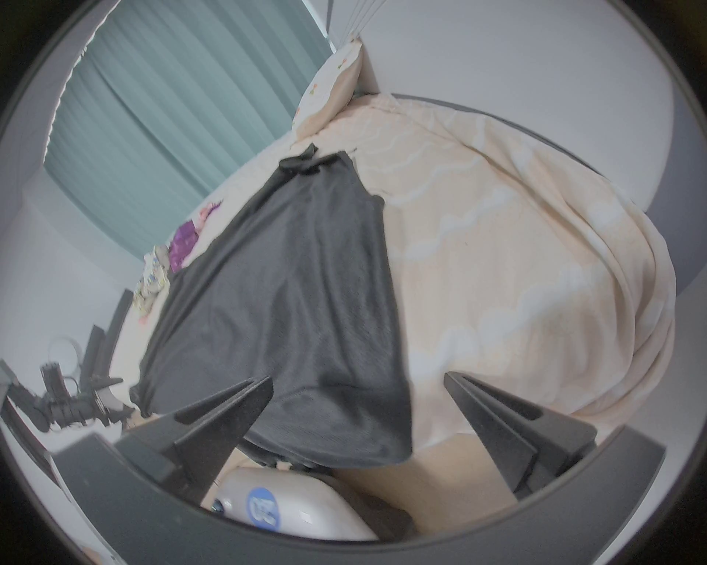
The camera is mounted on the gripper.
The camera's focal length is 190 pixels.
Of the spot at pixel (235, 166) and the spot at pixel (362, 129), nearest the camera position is the spot at pixel (362, 129).
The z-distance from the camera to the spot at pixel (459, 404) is 71 mm.
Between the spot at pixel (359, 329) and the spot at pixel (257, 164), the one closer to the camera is the spot at pixel (359, 329).
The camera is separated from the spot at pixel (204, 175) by 1320 mm.
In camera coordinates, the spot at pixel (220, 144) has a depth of 1161 mm.
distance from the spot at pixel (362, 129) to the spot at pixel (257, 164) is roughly 582 mm
